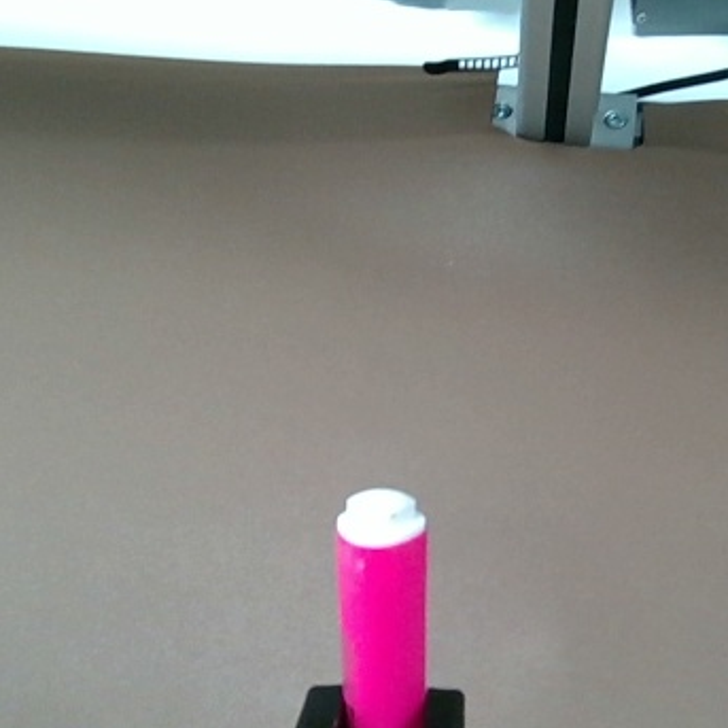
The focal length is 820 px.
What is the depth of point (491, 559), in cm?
34.0
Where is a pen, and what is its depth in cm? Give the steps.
Pixel: (385, 650)
Opposite edges: (349, 718), (421, 718)
Size in pixels = 421 - 349 = 72 px
Actual size ≈ 1.3 cm
Depth = focal length · actual size / size in pixels = 820 · 1.3 / 72 = 14.8 cm
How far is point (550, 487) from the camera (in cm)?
35.1
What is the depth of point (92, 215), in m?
0.42
